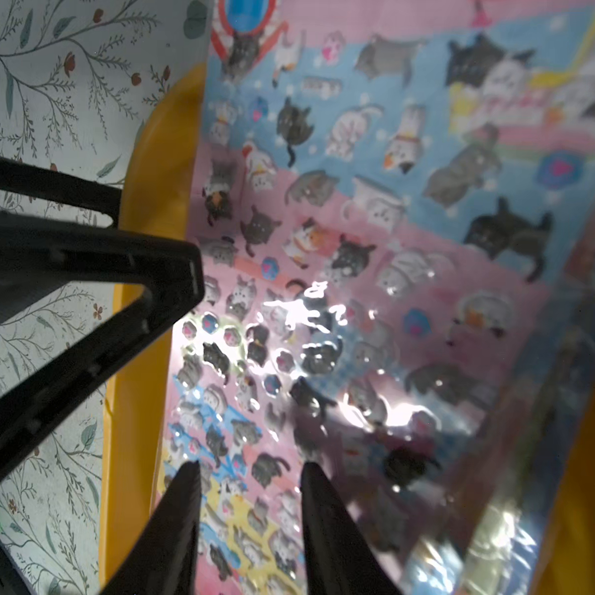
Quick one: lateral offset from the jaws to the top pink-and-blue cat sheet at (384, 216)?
2.9 centimetres to the right, approximately.

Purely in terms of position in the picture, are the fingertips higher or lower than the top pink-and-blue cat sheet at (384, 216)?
The fingertips are lower in the picture.

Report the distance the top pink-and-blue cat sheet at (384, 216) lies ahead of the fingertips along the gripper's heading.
1.2 centimetres forward.

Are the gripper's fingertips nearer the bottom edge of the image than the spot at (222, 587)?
No.

